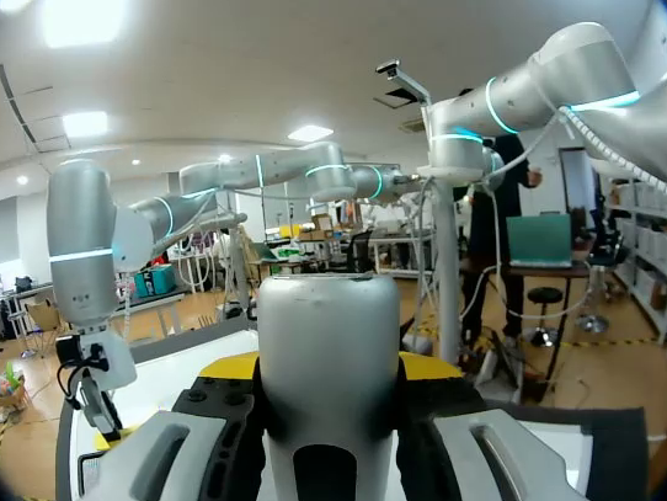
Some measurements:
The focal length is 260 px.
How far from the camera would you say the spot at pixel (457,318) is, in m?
1.017
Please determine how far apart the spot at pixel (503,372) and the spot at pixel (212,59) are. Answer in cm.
302.9
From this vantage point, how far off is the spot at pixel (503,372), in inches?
34.9
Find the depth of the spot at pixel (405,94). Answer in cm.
291.2
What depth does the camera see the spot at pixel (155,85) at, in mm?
1750
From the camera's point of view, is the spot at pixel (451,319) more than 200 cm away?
no
